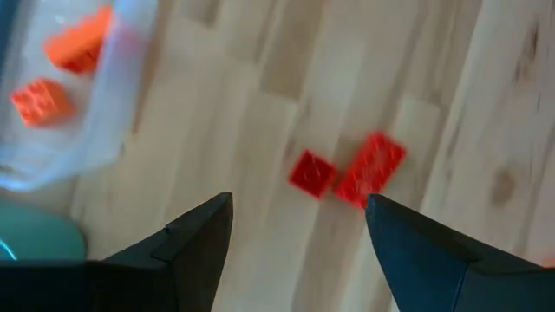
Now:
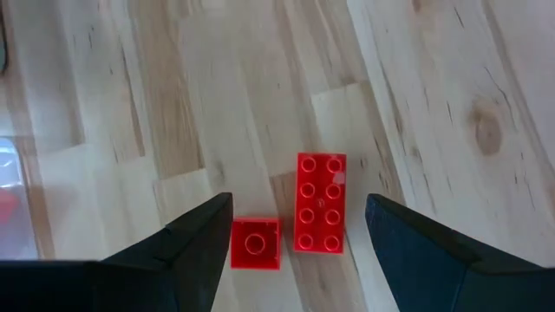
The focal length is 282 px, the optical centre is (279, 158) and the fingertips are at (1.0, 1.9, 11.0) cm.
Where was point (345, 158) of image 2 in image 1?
[402, 152]
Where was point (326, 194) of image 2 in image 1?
[379, 168]
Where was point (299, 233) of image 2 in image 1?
[347, 183]
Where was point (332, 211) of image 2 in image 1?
[376, 182]
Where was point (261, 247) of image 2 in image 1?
[315, 178]
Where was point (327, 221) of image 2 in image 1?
[369, 186]
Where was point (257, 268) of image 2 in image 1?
[305, 190]
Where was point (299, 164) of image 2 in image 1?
[370, 139]
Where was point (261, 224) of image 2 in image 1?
[323, 164]
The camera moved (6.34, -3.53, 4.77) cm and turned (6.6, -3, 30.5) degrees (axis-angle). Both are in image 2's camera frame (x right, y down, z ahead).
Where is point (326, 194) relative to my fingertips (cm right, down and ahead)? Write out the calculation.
Match in image 1: (379, 168)
Lens distortion: small
Without the rotation = (379, 168) rotated by (-6.6, 3, -30.5) degrees = (395, 142)
Disparity in x = 395 - 326 = 69 px
Pixels from centre = 395 - 279 = 116 px
Depth = (focal length * move right - pixels from centre * move ahead) / disparity = (282 * 6.34 - 116 * 4.77) / 69 = (1787.88 - 553.32) / 69 = 1234.56 / 69 = 17.9 cm
Right of the camera = (x - centre x) * depth / focal length = (326 - 279) * 17.9 / 282 = 3.0 cm
Down from the camera = (y - centre y) * depth / focal length = (194 - 158) * 17.9 / 282 = 2.3 cm
Offset = (right, down, depth) - fingertips = (3.0, 2.3, 17.9) - (1.0, 1.9, 11.0) = (2.0, 0.4, 6.9) cm
Between the fingers? no
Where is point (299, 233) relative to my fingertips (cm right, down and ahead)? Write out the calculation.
Match in image 1: (347, 183)
Lens distortion: small
Without the rotation = (347, 183) rotated by (-6.6, 3, -30.5) degrees = (375, 172)
Disparity in x = 375 - 299 = 76 px
Pixels from centre = 375 - 279 = 96 px
Depth = (focal length * move right - pixels from centre * move ahead) / disparity = (282 * 6.34 - 96 * 4.77) / 76 = (1787.88 - 457.92) / 76 = 1329.96 / 76 = 17.5 cm
Right of the camera = (x - centre x) * depth / focal length = (299 - 279) * 17.5 / 282 = 1.2 cm
Down from the camera = (y - centre y) * depth / focal length = (233 - 158) * 17.5 / 282 = 4.7 cm
Offset = (right, down, depth) - fingertips = (1.2, 4.7, 17.5) - (1.0, 1.9, 11.0) = (0.2, 2.8, 6.5) cm
Between the fingers? no
